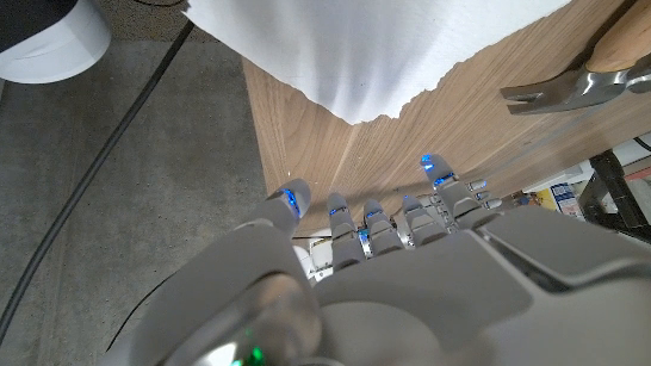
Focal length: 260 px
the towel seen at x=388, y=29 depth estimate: 18.8 cm
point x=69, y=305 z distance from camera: 83.0 cm
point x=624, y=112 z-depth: 37.9 cm
